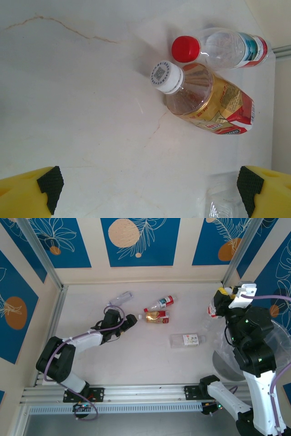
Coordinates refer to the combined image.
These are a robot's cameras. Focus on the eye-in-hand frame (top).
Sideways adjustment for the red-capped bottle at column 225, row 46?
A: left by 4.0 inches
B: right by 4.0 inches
B
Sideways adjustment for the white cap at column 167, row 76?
Right by 0.7 inches.
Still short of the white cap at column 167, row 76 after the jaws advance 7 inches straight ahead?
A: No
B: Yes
A
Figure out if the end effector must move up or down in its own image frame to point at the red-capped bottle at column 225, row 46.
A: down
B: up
B
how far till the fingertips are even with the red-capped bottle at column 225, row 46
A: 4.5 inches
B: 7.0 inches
B
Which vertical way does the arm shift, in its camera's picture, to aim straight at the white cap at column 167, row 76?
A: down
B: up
B
